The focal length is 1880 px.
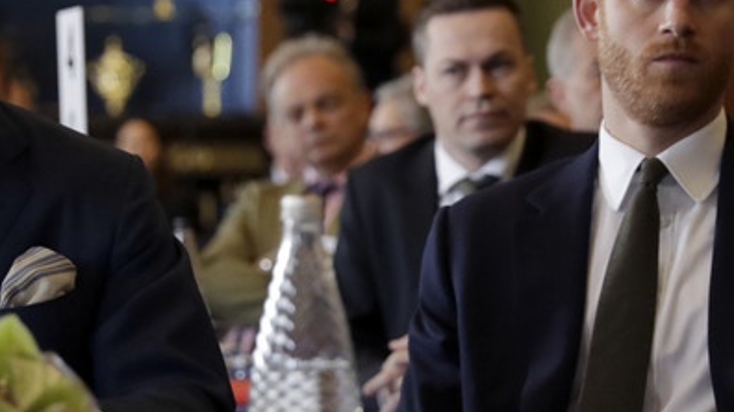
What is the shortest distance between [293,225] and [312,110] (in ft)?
14.7

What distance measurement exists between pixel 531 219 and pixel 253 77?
29.2 feet

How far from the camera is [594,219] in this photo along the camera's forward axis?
250 cm

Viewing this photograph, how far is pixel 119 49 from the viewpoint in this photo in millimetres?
11440

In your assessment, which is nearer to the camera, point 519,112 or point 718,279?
point 718,279

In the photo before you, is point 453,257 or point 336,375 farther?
point 453,257

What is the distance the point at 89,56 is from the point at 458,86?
7.37 metres

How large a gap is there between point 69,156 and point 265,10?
8641 mm

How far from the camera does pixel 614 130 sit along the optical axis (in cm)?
257

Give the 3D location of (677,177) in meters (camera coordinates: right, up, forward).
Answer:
(0.40, 0.04, 2.44)

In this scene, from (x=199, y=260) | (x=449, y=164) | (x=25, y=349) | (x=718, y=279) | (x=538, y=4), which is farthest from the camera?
(x=538, y=4)

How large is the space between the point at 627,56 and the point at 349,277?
1.69 metres

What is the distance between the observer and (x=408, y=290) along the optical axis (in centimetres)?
406

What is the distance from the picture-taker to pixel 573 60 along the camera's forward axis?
205 inches

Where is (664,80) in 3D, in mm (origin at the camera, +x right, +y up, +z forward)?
(394, 166, 2493)

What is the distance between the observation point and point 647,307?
2358 mm

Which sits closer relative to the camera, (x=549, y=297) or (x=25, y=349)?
(x=25, y=349)

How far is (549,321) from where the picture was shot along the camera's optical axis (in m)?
2.42

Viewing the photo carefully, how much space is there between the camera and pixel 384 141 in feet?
19.9

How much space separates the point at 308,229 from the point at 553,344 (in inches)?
40.3

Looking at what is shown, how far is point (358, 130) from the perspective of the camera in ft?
19.6

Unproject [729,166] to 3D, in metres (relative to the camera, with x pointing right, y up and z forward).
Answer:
(0.47, 0.05, 2.45)

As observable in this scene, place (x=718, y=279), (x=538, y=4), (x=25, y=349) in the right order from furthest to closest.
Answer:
(x=538, y=4), (x=718, y=279), (x=25, y=349)
